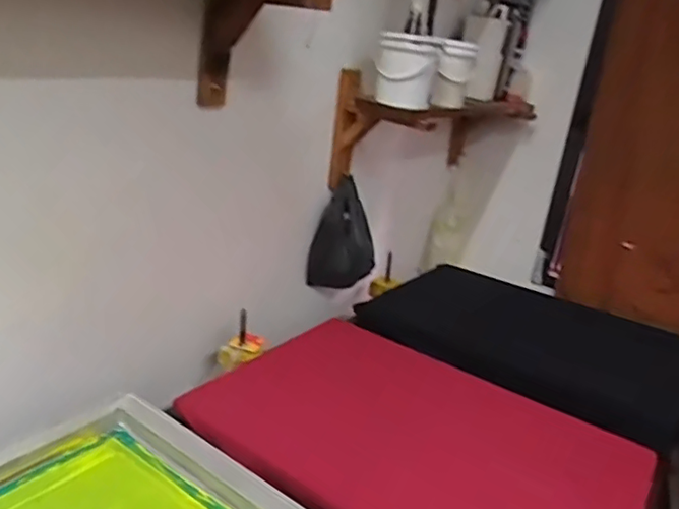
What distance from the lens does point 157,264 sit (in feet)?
3.670

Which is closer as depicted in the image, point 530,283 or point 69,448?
point 69,448

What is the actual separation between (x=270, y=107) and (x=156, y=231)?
30.8 cm

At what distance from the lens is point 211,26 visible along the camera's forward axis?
911mm

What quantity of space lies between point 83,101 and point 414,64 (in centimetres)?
56.5

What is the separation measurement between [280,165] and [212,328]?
14.45 inches

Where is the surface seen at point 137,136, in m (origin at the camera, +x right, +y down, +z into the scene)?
(-0.336, -0.195, 0.994)

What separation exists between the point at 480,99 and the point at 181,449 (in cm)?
110.0

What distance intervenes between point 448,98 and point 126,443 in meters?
0.894

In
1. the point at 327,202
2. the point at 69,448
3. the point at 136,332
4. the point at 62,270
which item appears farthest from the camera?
the point at 327,202

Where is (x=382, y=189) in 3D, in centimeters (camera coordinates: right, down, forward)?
(12.3, -18.4, 170.4)

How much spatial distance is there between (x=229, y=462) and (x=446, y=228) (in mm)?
1220

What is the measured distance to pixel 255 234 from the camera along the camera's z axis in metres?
1.220

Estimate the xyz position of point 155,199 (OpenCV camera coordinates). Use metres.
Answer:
(-0.327, -0.098, 1.059)

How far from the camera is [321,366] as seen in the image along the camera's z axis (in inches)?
42.52

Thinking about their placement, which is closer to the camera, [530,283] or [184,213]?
[184,213]

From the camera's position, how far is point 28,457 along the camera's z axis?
0.735m

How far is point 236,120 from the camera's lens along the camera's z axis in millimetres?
1045

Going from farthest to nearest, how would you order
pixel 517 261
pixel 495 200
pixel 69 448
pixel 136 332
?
pixel 517 261
pixel 495 200
pixel 136 332
pixel 69 448

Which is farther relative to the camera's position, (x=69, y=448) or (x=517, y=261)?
(x=517, y=261)

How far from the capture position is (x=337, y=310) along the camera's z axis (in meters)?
1.382

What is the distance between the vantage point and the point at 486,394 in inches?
39.46

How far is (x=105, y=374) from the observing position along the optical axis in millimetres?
1075
